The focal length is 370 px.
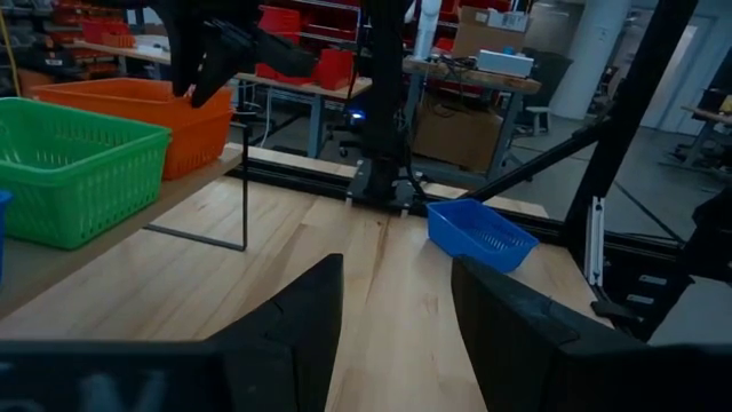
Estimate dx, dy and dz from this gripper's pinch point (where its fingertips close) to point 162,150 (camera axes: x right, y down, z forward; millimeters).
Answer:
(-184, -69, 202)

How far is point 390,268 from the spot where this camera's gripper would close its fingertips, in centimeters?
45.5

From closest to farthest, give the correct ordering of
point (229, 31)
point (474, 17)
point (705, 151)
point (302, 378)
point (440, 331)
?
point (302, 378) < point (229, 31) < point (440, 331) < point (474, 17) < point (705, 151)

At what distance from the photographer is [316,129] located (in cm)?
268.0

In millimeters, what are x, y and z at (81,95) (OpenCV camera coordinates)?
(-272, -108, 347)

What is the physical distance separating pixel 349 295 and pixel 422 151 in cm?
220.5

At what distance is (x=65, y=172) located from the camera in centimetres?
22.4

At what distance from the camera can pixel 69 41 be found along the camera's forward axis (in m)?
3.369

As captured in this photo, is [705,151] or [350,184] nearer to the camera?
[350,184]

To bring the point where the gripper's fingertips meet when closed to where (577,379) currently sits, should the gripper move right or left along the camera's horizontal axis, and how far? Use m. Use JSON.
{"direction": "right", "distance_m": 0.021}

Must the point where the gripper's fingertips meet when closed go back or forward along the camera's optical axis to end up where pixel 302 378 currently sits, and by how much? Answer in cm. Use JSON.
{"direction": "back", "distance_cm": 4.6}

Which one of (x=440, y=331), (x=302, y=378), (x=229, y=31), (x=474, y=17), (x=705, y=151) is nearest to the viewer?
(x=302, y=378)

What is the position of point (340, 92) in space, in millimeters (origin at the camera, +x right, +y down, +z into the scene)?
(-171, -718, 2260)

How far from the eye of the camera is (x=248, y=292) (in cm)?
46.3

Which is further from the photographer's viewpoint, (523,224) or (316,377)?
(523,224)

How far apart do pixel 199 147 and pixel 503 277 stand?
36.9 centimetres

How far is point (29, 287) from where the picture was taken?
8.89 inches

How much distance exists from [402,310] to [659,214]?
3.787 metres

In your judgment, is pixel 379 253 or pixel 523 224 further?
pixel 523 224

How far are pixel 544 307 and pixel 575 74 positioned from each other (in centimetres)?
564.8

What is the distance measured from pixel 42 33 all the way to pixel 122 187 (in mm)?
4430

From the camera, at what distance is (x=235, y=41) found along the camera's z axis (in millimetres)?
312

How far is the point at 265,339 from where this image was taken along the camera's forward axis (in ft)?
0.196

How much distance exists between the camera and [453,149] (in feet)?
8.365

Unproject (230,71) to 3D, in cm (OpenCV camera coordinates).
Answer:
(-12.4, -12.4, 33.1)

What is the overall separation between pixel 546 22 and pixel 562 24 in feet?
0.659

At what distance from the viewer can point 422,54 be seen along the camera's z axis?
220.7cm
